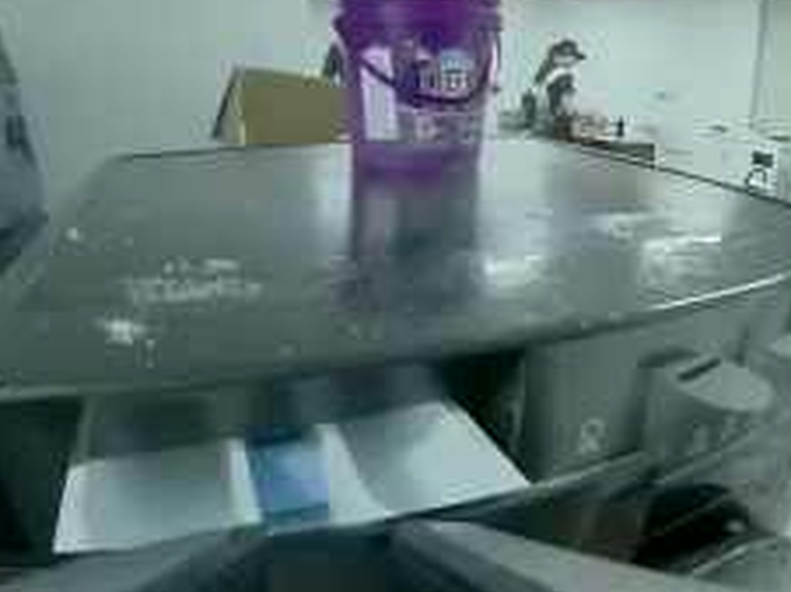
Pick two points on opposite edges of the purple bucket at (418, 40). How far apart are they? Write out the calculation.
Real size ≈ 14.4 cm
Opposite edges: (344, 73), (491, 73)
Apparent size = 491 - 344 = 147 px
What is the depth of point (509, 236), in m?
0.305
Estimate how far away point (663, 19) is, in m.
4.859
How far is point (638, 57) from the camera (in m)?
5.115
